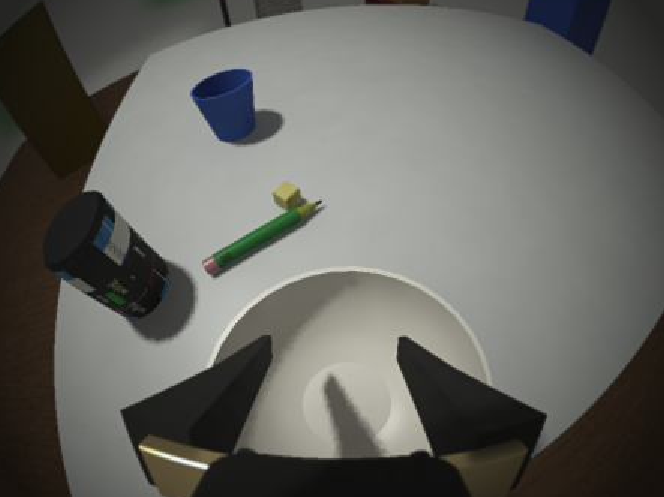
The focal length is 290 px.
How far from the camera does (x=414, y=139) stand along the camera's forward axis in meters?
0.331

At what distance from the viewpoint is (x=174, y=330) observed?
22.1cm

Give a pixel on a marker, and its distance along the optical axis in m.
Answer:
[257, 237], 0.249 m

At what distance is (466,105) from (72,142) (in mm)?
2862

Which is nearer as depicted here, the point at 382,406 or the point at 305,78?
the point at 382,406

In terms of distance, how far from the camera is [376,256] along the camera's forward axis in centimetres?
25.0

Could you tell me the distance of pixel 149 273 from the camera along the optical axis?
211mm

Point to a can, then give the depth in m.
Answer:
(105,256), 0.160 m

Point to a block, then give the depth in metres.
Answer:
(287, 195), 0.266 metres

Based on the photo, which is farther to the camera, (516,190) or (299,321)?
(516,190)

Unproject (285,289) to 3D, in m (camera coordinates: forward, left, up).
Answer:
(0.170, 0.028, -0.025)

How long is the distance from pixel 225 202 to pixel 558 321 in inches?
14.20

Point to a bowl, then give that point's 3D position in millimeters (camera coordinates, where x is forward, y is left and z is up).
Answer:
[343, 363], at (201, -9, -86)

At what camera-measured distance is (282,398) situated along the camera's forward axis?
185 mm

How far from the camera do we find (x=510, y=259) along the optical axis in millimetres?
241

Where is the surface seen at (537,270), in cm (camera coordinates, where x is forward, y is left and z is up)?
(23.3, -20.5, -2.3)

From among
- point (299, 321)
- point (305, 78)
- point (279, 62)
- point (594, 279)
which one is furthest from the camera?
point (279, 62)

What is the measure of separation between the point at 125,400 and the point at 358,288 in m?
0.233

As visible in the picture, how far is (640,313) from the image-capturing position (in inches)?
7.48

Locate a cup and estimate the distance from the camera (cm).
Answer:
(228, 108), 29.5 cm

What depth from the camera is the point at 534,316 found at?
0.210 meters

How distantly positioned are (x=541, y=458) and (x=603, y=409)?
17.63 inches
